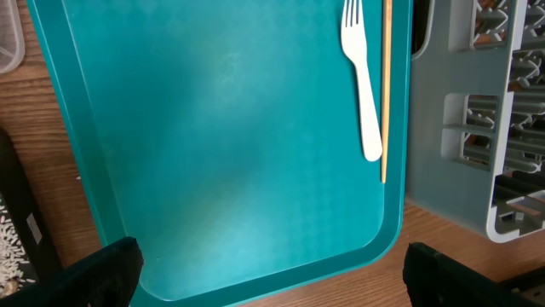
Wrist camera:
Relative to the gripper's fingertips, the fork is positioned seventy-three millimetres right, sixty-three millimetres up and two hundred seven millimetres forward.
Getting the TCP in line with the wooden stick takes one hundred ten millimetres right and fifty-nine millimetres up.
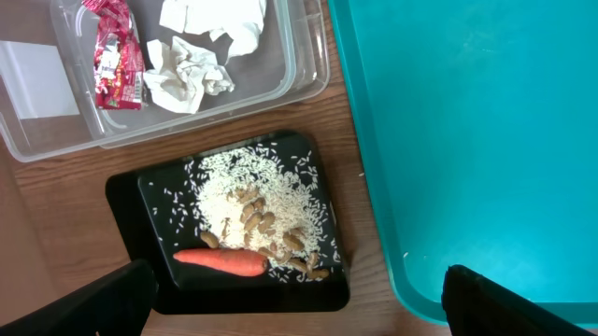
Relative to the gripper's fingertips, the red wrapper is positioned one hundred ninety-eight millimetres left, twenty-six millimetres up and two hundred seventy-three millimetres forward.
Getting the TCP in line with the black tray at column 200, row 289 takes one hundred thirty-three millimetres left and two hundred fifty-one millimetres down.
